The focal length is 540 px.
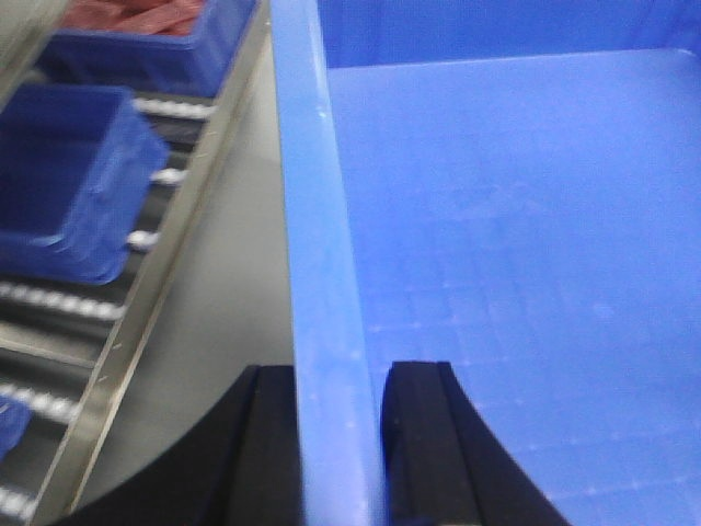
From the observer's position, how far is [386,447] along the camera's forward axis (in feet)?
0.33

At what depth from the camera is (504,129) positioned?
1.085 feet

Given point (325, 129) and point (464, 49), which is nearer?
point (325, 129)

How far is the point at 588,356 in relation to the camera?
0.901ft

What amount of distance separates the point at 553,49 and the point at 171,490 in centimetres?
37.8

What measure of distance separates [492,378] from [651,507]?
88 mm

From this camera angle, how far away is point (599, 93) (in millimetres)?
360

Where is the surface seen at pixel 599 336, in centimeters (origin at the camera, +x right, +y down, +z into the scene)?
(13.4, 5.0, 27.9)

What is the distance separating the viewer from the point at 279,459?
0.09 m

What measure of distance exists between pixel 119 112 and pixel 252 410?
0.94m

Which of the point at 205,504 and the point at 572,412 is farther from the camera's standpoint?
the point at 572,412

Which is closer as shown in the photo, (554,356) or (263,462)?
(263,462)

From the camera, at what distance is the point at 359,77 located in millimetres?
371

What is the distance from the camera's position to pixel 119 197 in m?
0.94

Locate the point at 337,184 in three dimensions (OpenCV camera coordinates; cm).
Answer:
(0.0, -1.2, 12.4)

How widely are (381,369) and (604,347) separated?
4.74 inches

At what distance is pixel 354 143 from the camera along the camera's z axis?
1.096ft

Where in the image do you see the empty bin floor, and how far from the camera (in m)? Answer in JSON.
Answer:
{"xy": [515, 219], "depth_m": 0.303}
